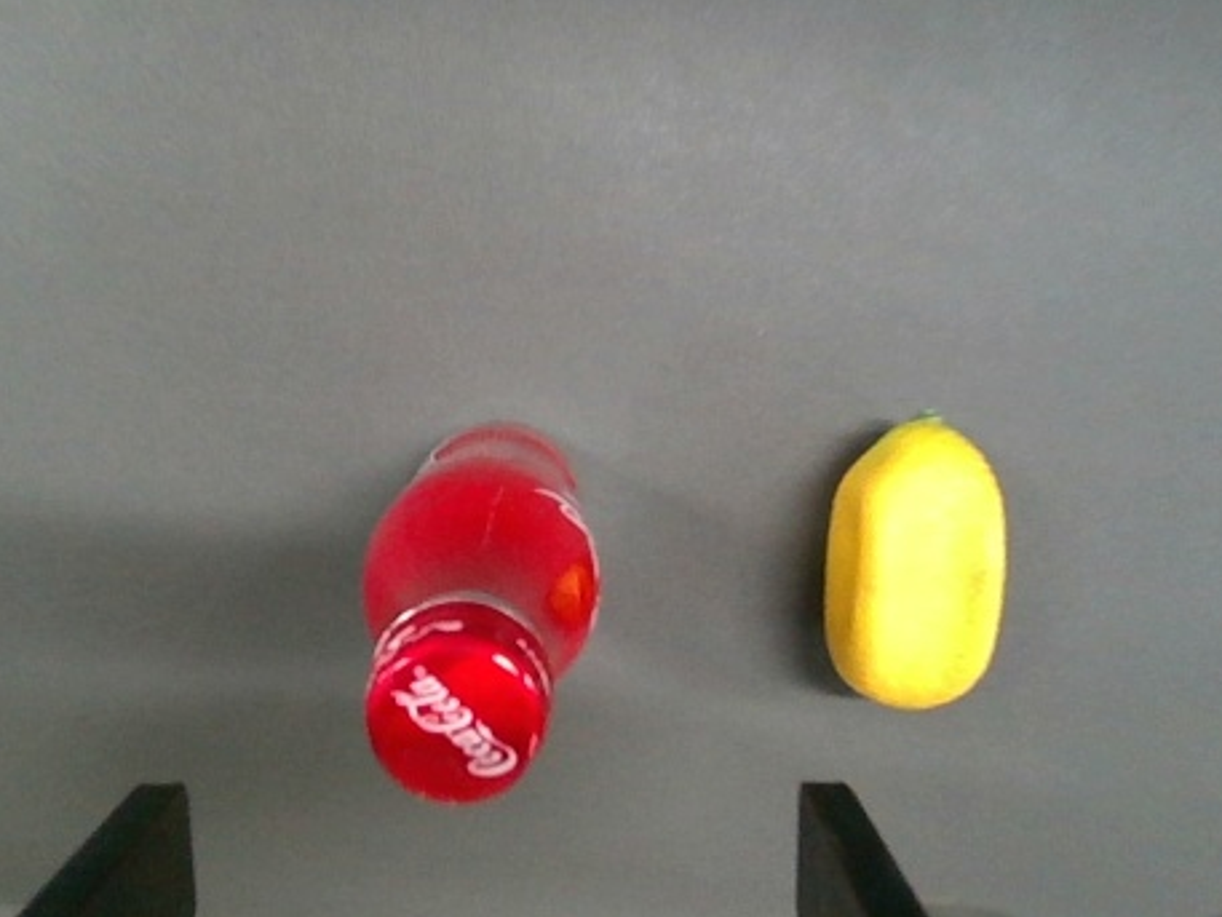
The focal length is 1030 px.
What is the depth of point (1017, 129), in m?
0.33
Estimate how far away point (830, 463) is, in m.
0.34
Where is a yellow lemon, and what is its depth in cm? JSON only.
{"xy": [918, 509], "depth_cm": 29.6}
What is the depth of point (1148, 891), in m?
0.36
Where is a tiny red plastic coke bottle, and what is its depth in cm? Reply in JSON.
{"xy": [485, 570], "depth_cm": 17.8}
